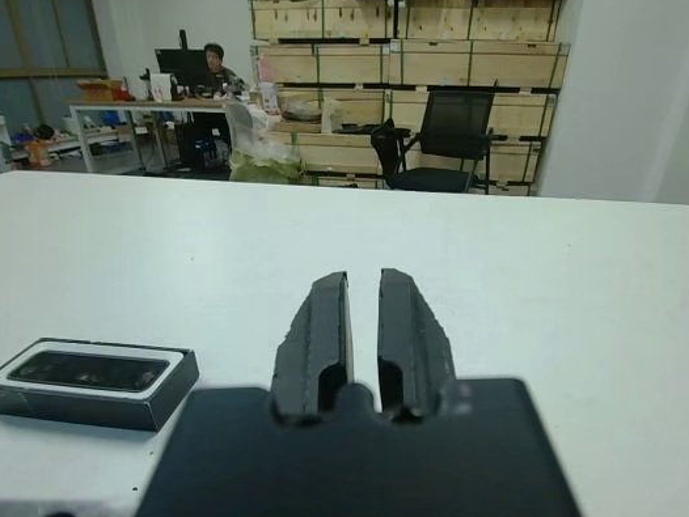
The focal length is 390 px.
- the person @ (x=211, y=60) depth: 3629 millimeters
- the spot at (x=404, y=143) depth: 2567 millimeters
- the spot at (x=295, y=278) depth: 386 millimeters
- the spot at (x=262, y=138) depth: 2692 millimeters
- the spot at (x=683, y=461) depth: 182 millimeters
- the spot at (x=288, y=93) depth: 2922 millimeters
